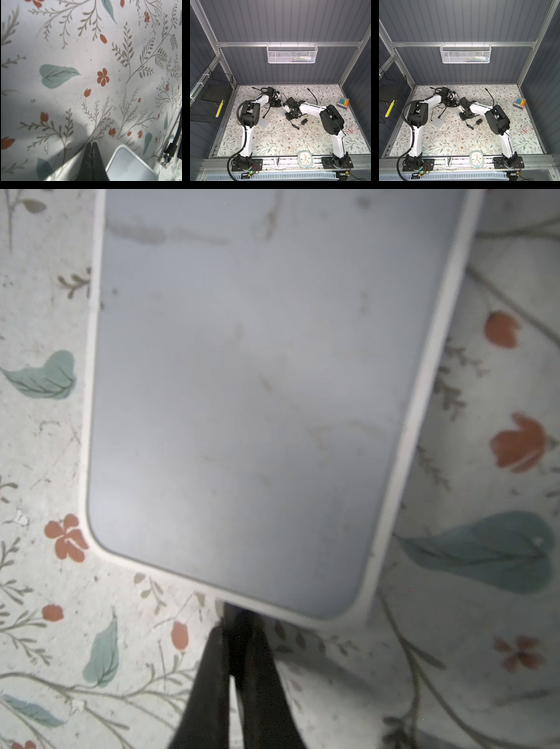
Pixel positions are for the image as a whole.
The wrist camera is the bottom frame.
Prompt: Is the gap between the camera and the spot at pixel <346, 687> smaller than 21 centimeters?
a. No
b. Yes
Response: b.

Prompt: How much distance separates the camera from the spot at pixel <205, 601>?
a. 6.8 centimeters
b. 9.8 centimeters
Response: b.

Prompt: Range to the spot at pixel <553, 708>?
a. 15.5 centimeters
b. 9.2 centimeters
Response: b.

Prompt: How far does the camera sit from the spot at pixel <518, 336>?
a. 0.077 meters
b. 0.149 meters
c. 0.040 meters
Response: a.

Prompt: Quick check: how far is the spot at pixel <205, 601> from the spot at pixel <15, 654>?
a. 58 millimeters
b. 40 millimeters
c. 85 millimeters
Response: c.

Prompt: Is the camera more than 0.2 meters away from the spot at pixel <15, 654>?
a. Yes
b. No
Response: b.

